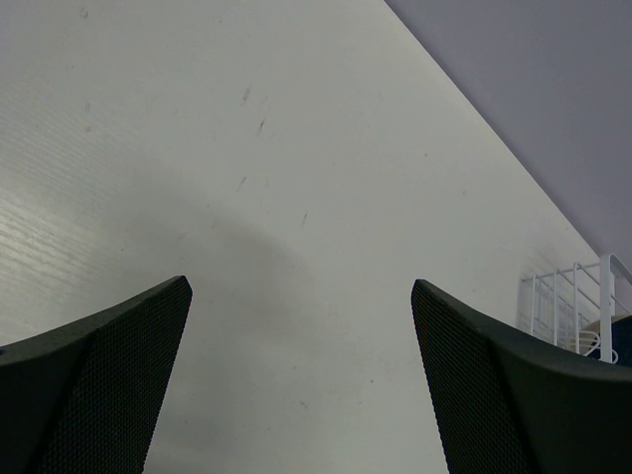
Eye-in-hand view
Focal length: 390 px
[request] How far does the point at (x=303, y=435) lie from the point of view of this shot in cm? Return JSON.
[reply] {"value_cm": 30.3}
[request] Of the point at (x=333, y=364) and the point at (x=66, y=202), is the latter farther from the camera? Return JSON.
[reply] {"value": false}
[request] Measure how much further back the point at (x=394, y=50) is relative to the point at (x=329, y=278). Give it in cm. Return JSON.
[reply] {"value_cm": 11.8}
[request] Determine whether the point at (x=109, y=132) is positioned at a distance of less than 50 centimeters from the camera. Return JSON.
[reply] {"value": true}
[request] Work out how far the point at (x=443, y=370) is from the camera's viewpoint. Give it in cm. Return JSON.
[reply] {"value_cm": 11.3}
[request] Distance between the point at (x=109, y=132) and the point at (x=66, y=202) please
Give it in cm. Return JSON.
[reply] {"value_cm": 5.5}
